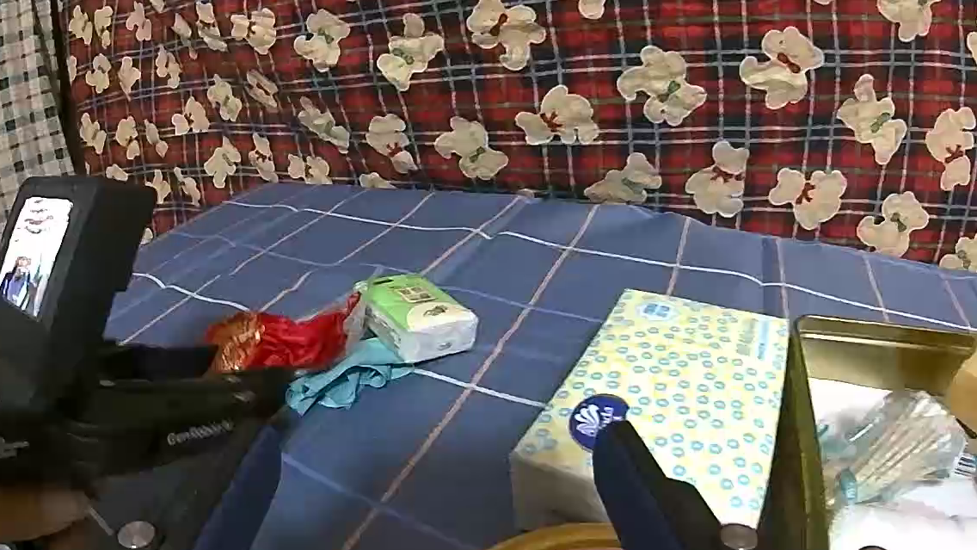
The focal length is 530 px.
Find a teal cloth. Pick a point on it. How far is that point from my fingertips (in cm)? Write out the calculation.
Where the fingertips would meet: at (439, 433), depth ≈ 12.9 cm
Teal cloth: at (368, 365), depth ≈ 28.9 cm
Ahead = object depth - fingertip depth = 28.9 - 12.9 = 16.0 cm
Right of the fingertips ≈ -3.8 cm
Down from the fingertips ≈ 0.6 cm
Distance = √(ahead² + right² + down²) = √(16.0² + (-3.8)² + 0.6²) = 16.5 cm
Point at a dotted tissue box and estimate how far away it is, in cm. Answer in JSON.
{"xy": [693, 373], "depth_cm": 19.6}
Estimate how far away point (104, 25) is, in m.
0.700
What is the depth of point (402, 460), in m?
0.248
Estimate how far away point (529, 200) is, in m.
0.519
